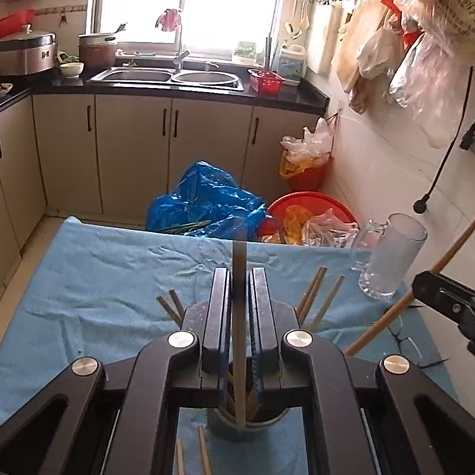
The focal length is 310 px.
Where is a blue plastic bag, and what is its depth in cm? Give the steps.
Position in the image: (207, 201)
Edge pixels: (163, 194), (265, 206)
Size in pixels = sqrt((265 - 163)^2 + (206 - 194)^2) = 103 px
Actual size: about 28.9 cm
Depth = focal length * actual size / size in pixels = 310 * 28.9 / 103 = 87.0 cm
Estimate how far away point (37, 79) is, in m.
1.268
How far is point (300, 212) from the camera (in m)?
1.019
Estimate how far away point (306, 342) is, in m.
0.076
